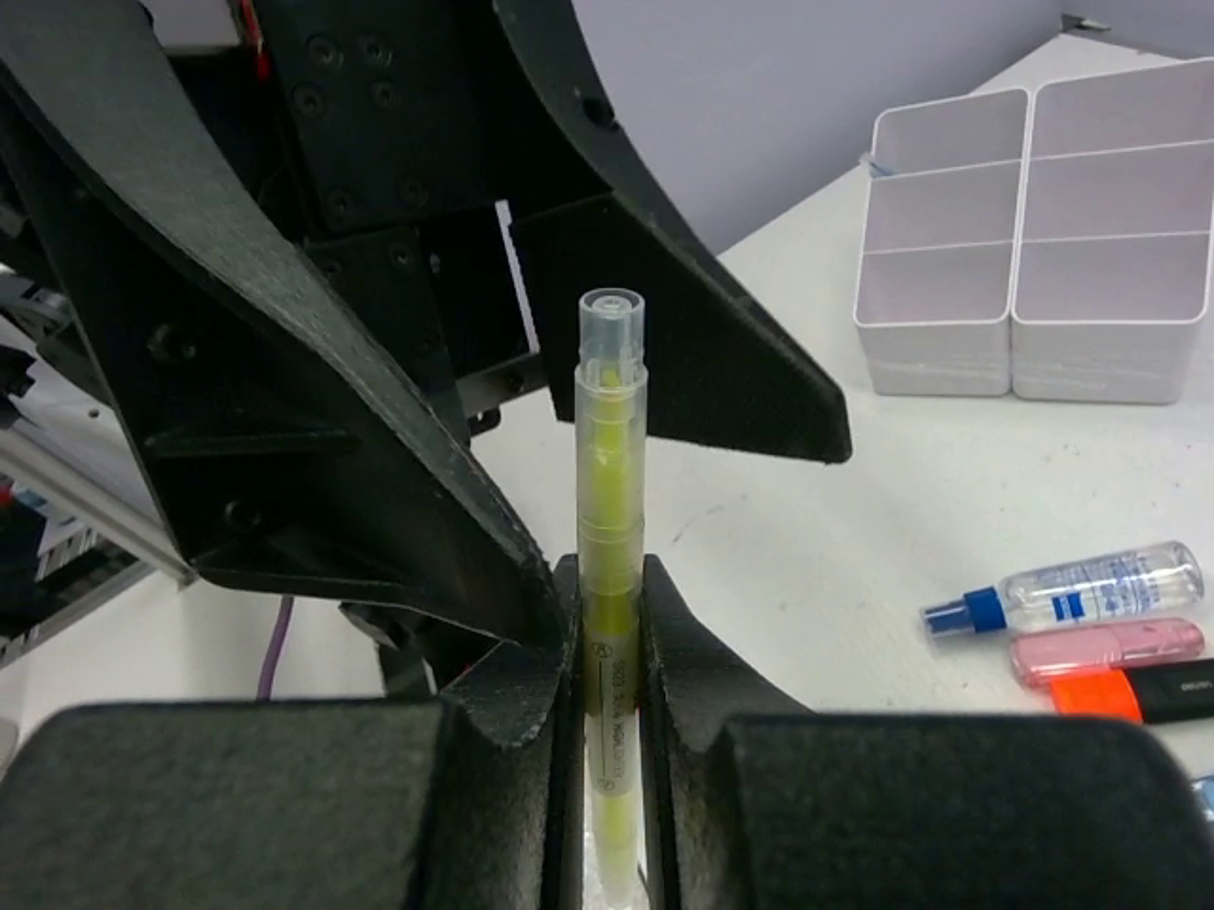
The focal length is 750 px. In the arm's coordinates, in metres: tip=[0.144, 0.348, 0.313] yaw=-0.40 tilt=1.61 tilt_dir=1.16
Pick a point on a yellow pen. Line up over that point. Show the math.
Yellow pen: at (613, 380)
Going straight down, the gripper lands at: (865, 890)
Offset right in the picture ≈ 0.024 m, after correcting for the viewing angle (in raw pixels, the point is left of the landing spot)
Offset up in the picture ≈ -0.016 m, after correcting for the viewing angle (in raw pixels, the point is above the landing spot)
Picture right, in the arm's axes = (cos(yaw), sin(yaw)) = (cos(-0.40), sin(-0.40)) = (0.921, -0.389)
Picture up, in the arm's axes = (-sin(yaw), cos(yaw)) = (0.389, 0.921)
Move = offset right × picture right + offset up × picture up = 0.024 × (0.921, -0.389) + (-0.016) × (0.389, 0.921) = (0.016, -0.024) m
New position = tip + move = (0.144, 0.348) + (0.016, -0.024) = (0.160, 0.324) m
Distance to move = √(0.016² + (-0.024)²) = 0.029 m
Lined up before moving (within 0.02 m)? 0.029 ≥ 0.02, so no
